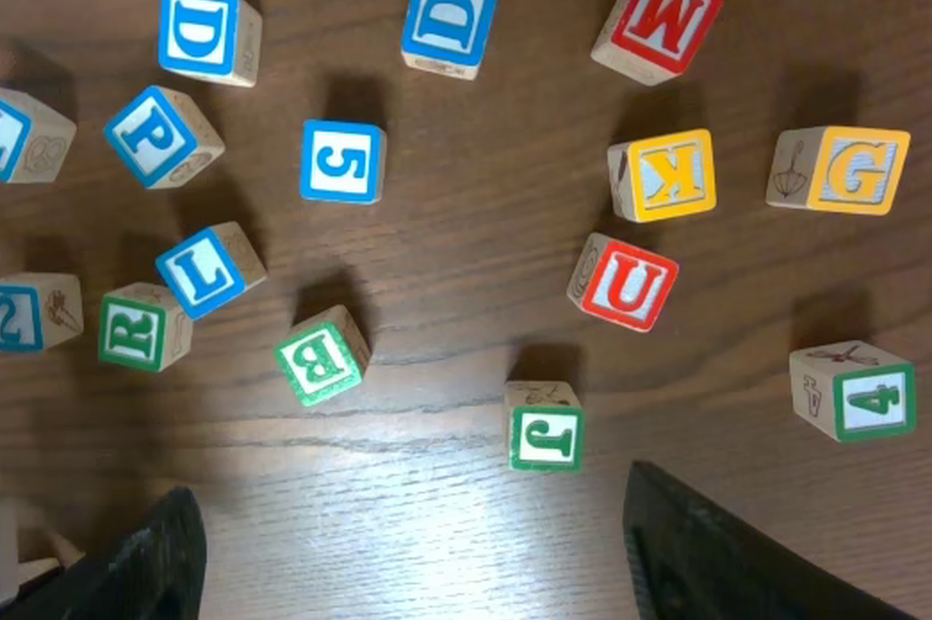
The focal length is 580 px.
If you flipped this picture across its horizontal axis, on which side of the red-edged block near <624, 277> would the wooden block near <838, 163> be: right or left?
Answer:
right
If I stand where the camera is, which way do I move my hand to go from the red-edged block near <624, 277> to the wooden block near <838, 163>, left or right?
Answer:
right
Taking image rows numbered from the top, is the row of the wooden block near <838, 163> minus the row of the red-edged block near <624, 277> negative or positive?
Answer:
negative
